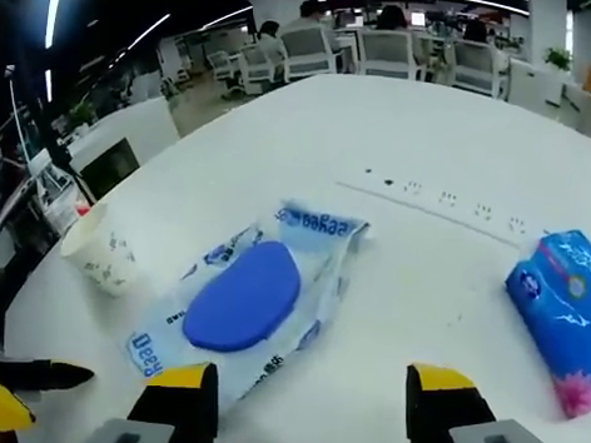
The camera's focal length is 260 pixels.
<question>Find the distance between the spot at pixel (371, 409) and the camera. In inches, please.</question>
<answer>~5.2in</answer>
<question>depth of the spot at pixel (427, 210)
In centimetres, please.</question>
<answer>~25.6cm</answer>
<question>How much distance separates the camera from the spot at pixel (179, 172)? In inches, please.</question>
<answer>~17.4in</answer>
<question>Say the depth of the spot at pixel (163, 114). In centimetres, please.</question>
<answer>~174.0cm</answer>
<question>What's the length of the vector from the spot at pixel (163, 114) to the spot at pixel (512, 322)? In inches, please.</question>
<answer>~86.1in</answer>
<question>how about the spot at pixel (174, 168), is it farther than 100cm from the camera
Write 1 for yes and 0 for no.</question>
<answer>0</answer>
